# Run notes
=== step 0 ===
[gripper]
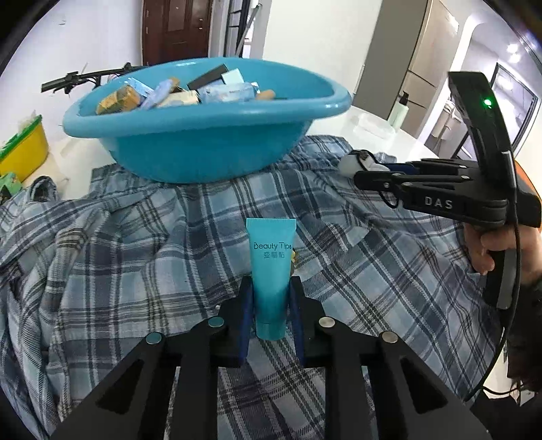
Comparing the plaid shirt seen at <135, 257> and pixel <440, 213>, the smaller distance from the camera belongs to pixel <440, 213>.
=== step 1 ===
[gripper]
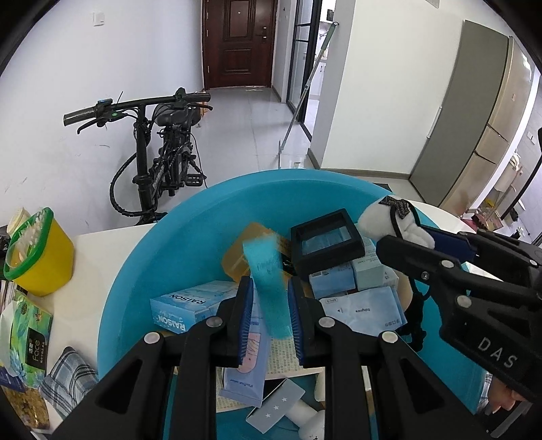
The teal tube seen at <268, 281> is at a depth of 11.7 cm.
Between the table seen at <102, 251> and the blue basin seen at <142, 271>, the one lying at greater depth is the table.
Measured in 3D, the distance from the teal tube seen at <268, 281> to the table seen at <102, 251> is 28.9 cm.
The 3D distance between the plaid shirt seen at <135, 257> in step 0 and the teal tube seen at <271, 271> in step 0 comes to 10.9 cm.
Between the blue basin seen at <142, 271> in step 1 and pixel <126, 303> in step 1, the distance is 3.0 cm.
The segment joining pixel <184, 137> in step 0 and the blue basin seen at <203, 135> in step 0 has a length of 1.4 cm.
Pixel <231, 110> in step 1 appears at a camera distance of 237.1 cm.
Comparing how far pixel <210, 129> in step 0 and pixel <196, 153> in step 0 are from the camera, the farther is pixel <196, 153> in step 0.
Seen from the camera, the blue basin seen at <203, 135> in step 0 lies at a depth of 12.9 cm.
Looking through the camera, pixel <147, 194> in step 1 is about 63.7 cm away.
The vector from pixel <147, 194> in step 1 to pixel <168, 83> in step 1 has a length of 156.1 cm.
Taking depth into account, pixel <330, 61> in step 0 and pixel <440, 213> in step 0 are 181.2 cm apart.
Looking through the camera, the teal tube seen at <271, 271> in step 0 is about 11.4 cm away.
